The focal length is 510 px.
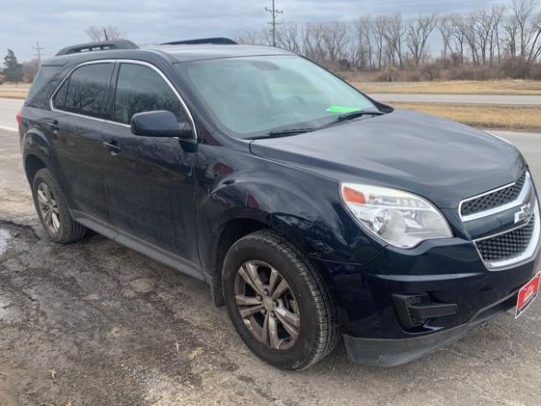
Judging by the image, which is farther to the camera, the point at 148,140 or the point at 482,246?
the point at 148,140

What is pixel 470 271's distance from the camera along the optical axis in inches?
97.4

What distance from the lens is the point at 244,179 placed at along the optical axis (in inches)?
114

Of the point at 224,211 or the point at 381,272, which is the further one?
the point at 224,211

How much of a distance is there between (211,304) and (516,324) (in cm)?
209

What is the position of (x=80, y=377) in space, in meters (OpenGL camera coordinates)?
(-1.10, -1.01, -3.00)

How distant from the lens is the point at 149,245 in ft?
12.6

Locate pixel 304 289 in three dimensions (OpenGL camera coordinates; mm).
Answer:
(173, -445, -2627)

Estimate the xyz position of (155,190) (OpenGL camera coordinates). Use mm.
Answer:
(-789, 86, -3529)

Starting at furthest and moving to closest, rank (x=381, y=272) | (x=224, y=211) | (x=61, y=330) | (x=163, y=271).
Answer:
(x=163, y=271) → (x=61, y=330) → (x=224, y=211) → (x=381, y=272)

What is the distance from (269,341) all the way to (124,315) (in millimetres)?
1263

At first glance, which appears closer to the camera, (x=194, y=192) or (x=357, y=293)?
(x=357, y=293)

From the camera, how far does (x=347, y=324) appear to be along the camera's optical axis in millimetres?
2597

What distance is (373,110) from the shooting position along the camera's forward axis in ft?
13.1

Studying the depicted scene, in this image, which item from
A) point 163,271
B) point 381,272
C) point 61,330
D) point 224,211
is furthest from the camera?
point 163,271

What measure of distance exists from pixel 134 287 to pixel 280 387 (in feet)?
5.78

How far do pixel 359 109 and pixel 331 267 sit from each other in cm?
178

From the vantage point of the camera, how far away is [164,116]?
317cm

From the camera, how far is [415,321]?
8.19 feet

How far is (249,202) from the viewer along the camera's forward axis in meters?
2.83

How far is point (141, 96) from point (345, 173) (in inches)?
73.3

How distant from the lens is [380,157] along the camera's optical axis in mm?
2820

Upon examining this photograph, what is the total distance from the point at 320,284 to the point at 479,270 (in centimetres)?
78
